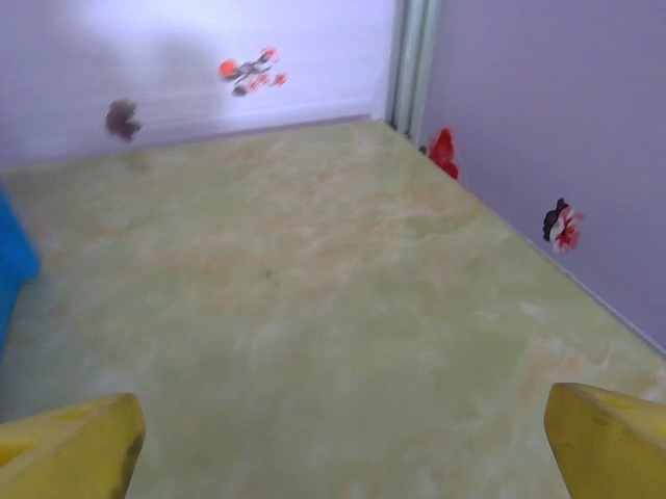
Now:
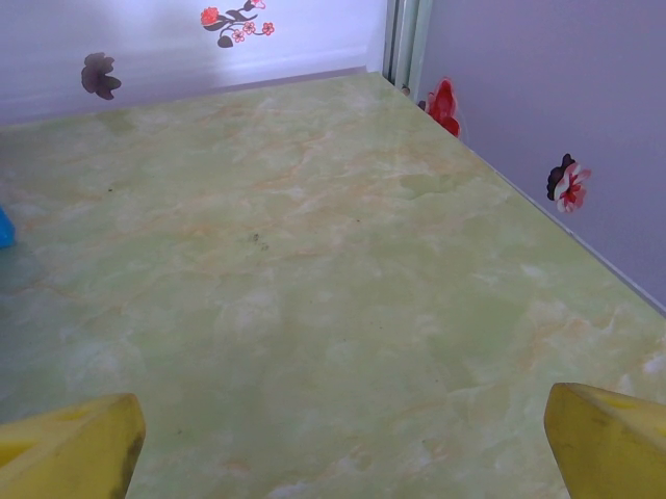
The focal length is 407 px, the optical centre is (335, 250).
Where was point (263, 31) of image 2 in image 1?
[276, 82]
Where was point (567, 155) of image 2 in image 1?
[561, 199]
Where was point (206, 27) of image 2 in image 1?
[223, 78]
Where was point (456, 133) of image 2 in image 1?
[455, 177]
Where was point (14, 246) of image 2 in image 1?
[39, 278]
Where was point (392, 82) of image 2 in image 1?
[395, 129]
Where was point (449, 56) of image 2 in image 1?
[448, 106]
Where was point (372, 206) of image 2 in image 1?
[378, 245]
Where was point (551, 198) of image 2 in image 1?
[547, 239]
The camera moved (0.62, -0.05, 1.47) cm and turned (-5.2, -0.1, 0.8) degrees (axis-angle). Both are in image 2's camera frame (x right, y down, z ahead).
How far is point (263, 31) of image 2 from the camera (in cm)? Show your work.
In image 1: (276, 82)
Lens distortion: small
With the camera's turn undone = (276, 82) rotated by (5.2, 0.1, -0.8) degrees = (271, 38)
Parallax in x = 271 - 263 = 8 px, too small to triangulate
Estimated depth: about 40.3 cm
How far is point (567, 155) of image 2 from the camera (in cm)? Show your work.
In image 1: (561, 199)
Lens distortion: small
With the camera's turn undone = (561, 199) rotated by (5.2, 0.1, -0.8) degrees = (565, 158)
Parallax in y = 158 - 155 = 3 px, too small to triangulate
Estimated depth: about 32.1 cm
